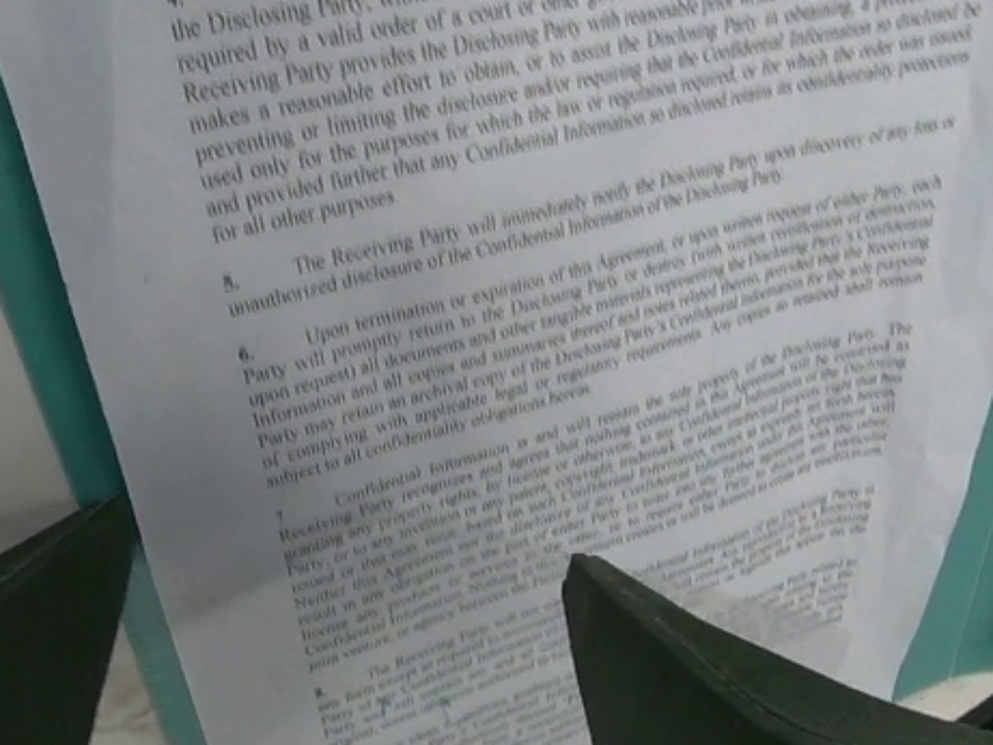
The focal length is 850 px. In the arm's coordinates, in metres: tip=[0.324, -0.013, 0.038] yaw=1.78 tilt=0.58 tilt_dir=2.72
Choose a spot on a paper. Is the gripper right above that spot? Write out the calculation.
Paper: pixel (520, 252)
Where the gripper would land: (300, 517)
Gap right in the picture ≈ 0.044 m
Gap up in the picture ≈ 0.050 m
Picture right, in the arm's axes = (cos(yaw), sin(yaw)) = (cos(1.78), sin(1.78)) = (-0.208, 0.978)
Picture up, in the arm's axes = (-sin(yaw), cos(yaw)) = (-0.978, -0.208)
Move = gap right × picture right + gap up × picture up = 0.044 × (-0.208, 0.978) + 0.050 × (-0.978, -0.208) = (-0.058, 0.033) m
Goal = tip + move = (0.324, -0.013) + (-0.058, 0.033) = (0.266, 0.020) m
Distance to move = √((-0.058)² + 0.033²) = 0.067 m
Lined up (within 0.02 m)? 0.067 ≥ 0.02, so no
